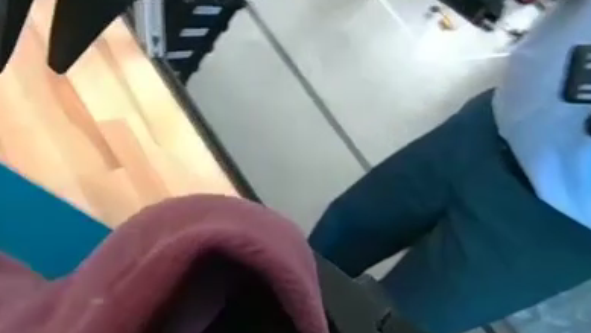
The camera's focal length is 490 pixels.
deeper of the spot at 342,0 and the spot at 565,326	The spot at 342,0
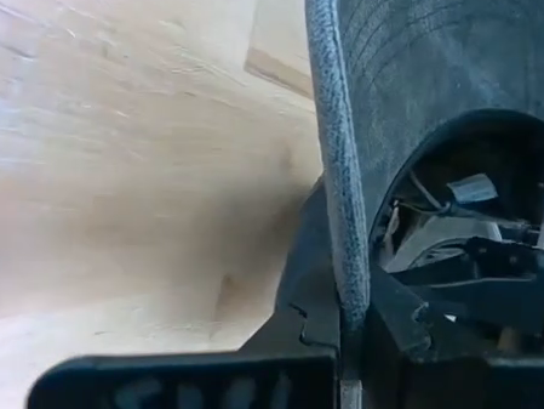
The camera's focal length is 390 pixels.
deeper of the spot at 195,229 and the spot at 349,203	The spot at 195,229
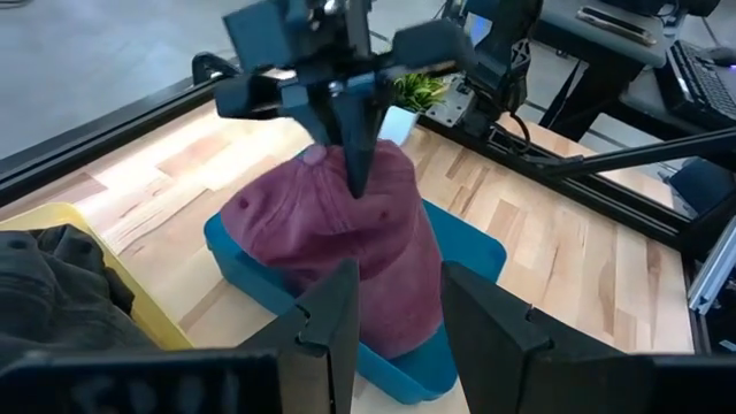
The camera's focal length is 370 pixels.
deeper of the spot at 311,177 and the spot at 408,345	The spot at 408,345
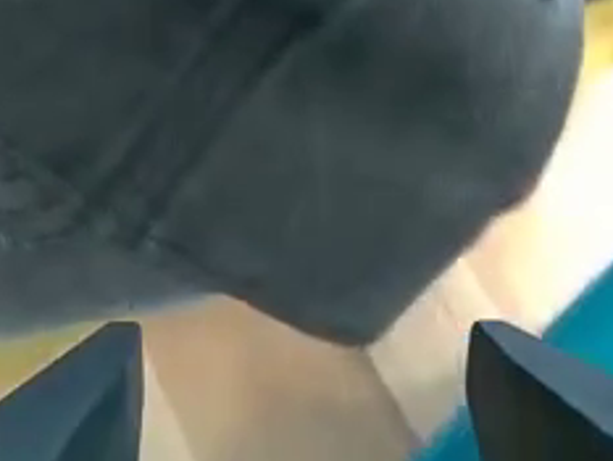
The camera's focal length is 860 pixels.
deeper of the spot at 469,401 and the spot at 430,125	The spot at 430,125
